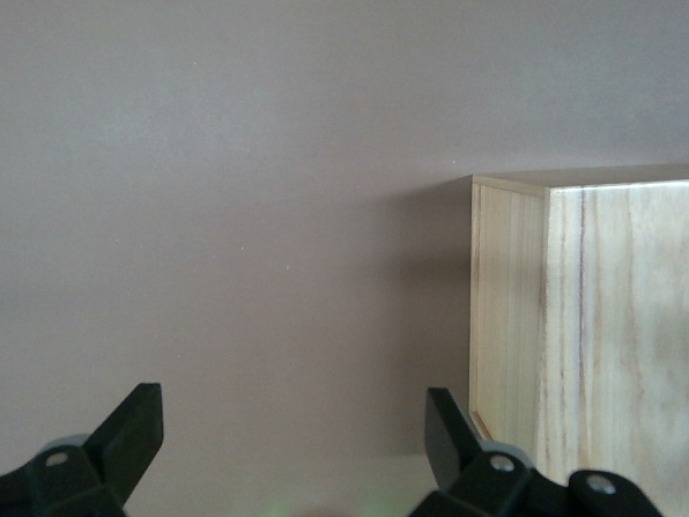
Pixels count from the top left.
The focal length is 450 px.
Determine the left-right offset of the block from the fingertips.
Answer: 235 mm right
If the gripper moves 500 mm in the direction it points, is it still short of the block, or not? (yes/no)
Answer: no
Which way, up or down in the wrist camera picture, should the jaws move so they point straight at the block?
Answer: up
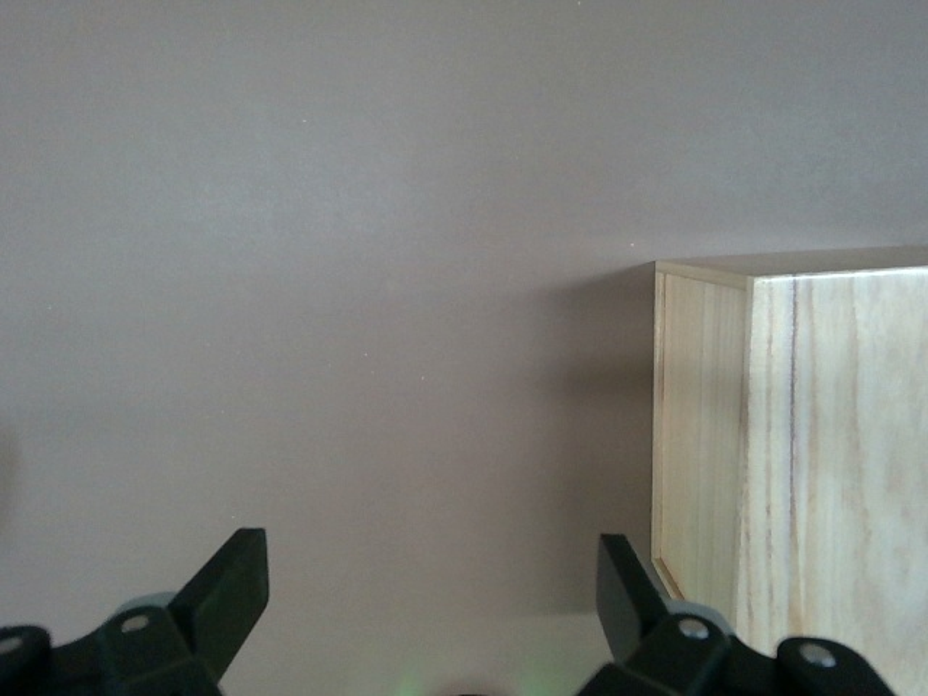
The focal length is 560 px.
Determine the left-right offset of the block from the fingertips.
Answer: 247 mm right
If the gripper moves 500 mm in the direction it points, is it still short of the block, or not? (yes/no)
Answer: no
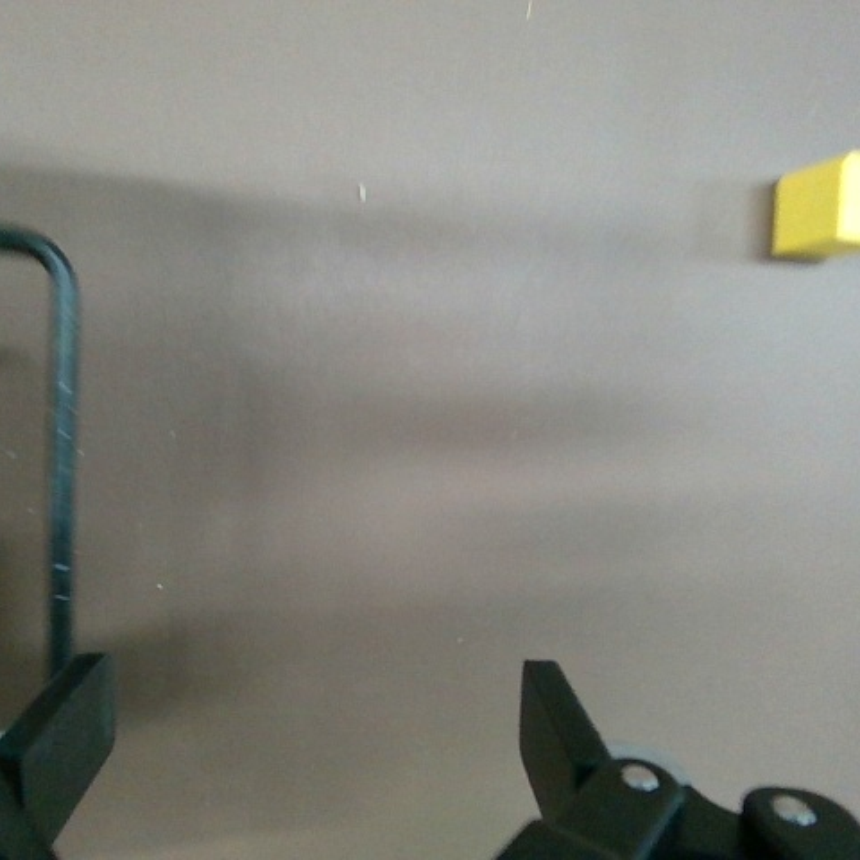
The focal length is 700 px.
Determine the left-right offset of the block from the fingertips.
Answer: 292 mm right
If the gripper moves 600 mm in the direction it points, is it still short of the block, or not? (yes/no)
Answer: no
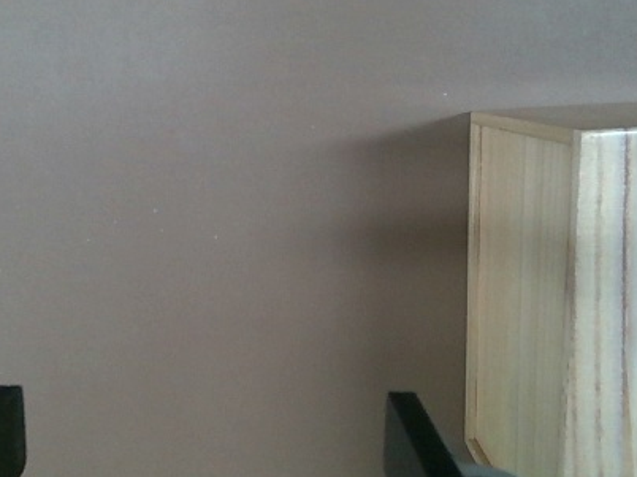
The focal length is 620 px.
Determine the left-right offset of the block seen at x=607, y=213 from the fingertips.
Answer: 238 mm right
If the gripper moves 400 mm in the direction it points, is it still short of the block, or not? (yes/no)
Answer: no
